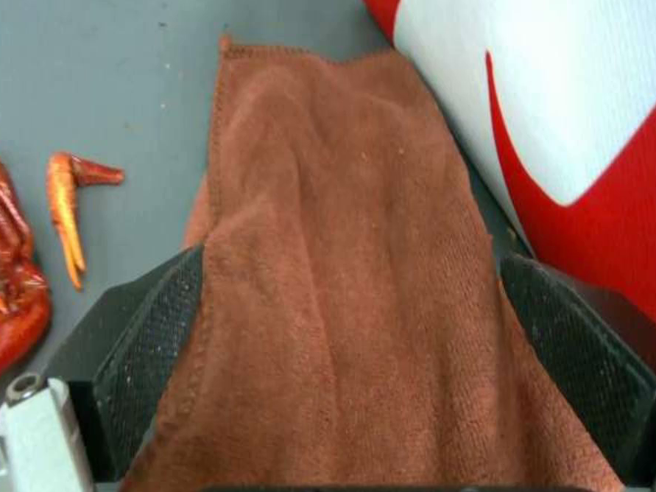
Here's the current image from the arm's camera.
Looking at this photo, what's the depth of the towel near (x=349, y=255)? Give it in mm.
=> 136 mm
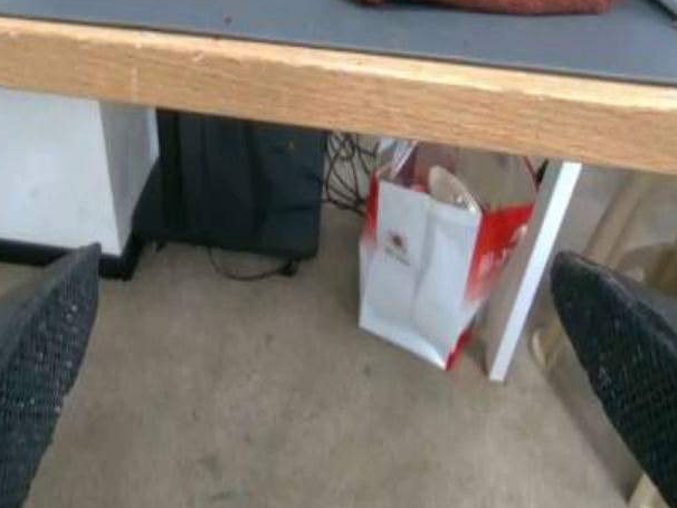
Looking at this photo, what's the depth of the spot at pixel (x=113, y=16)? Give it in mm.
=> 223 mm
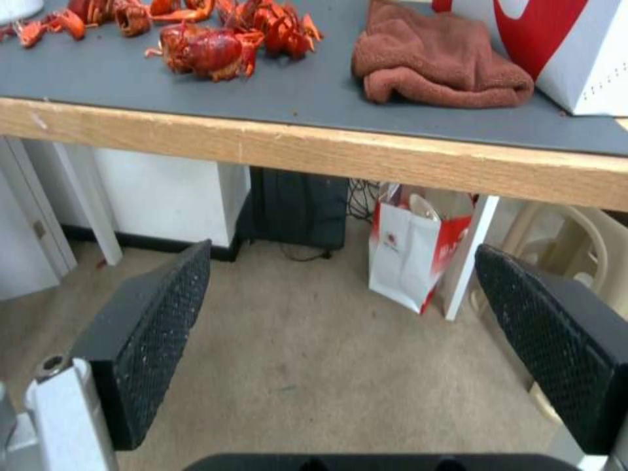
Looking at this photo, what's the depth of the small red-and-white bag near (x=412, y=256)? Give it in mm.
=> 1076 mm
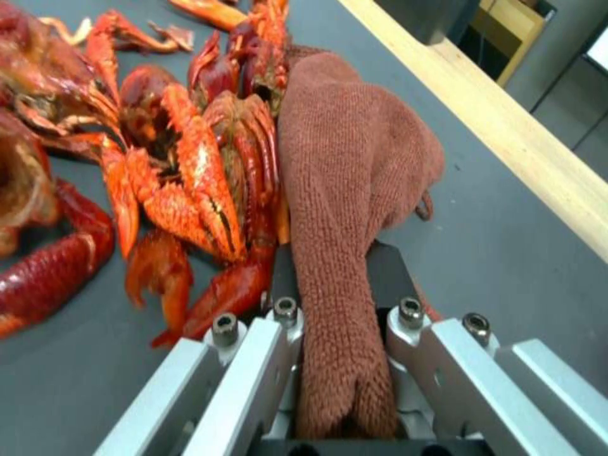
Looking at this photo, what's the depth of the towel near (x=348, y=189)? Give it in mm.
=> 111 mm
